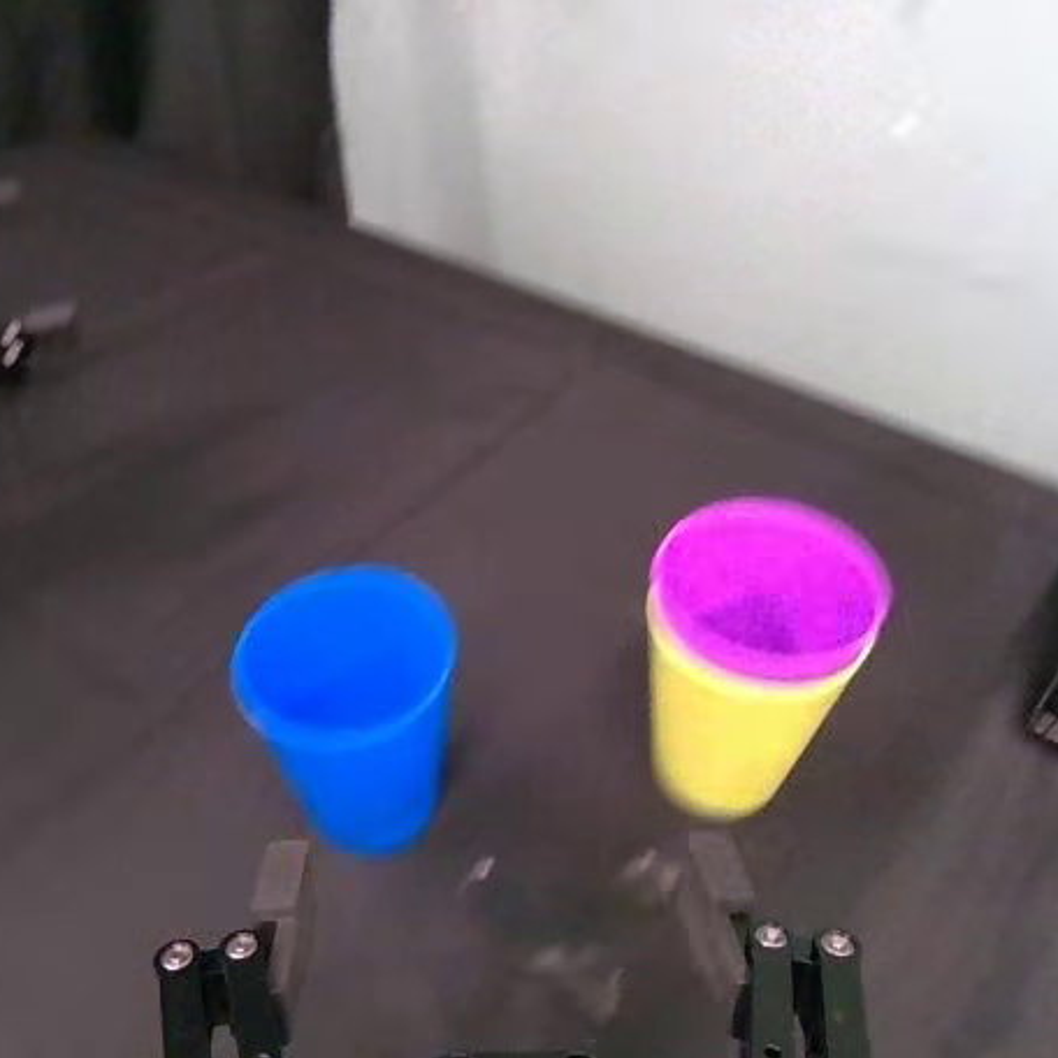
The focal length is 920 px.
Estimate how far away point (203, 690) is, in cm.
36.4
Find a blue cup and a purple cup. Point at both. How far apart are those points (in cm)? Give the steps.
Blue cup: pixel (344, 662), depth ≈ 30.9 cm
Purple cup: pixel (771, 590), depth ≈ 29.5 cm
Gap in the image plane ≈ 14.2 cm
Depth gap = 30.9 - 29.5 = 1.4 cm
Straight-line distance = √(gap in the image plane² + depth gap²) = √(14.2² + 1.4²) = 14.3 cm
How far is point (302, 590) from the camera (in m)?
0.285
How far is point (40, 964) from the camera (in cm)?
28.9
